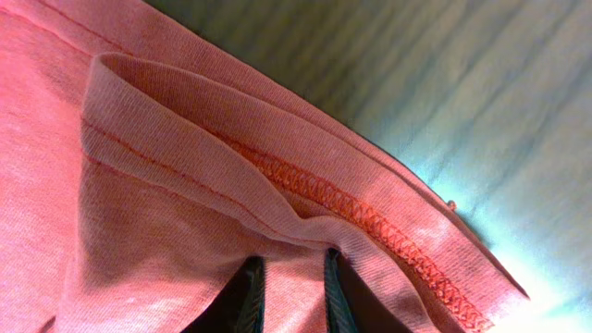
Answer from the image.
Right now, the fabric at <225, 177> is 4 centimetres from the gripper tips.
